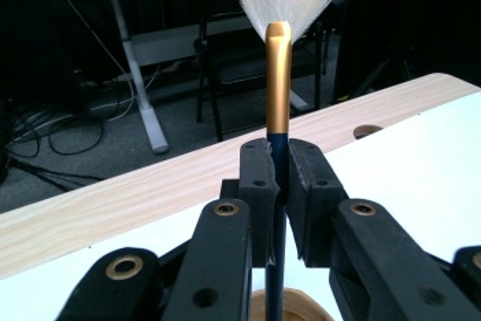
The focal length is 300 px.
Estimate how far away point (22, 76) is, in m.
1.311
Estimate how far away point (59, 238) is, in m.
0.276
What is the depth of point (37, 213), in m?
0.298
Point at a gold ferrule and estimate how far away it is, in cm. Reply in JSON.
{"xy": [278, 33], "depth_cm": 9.4}
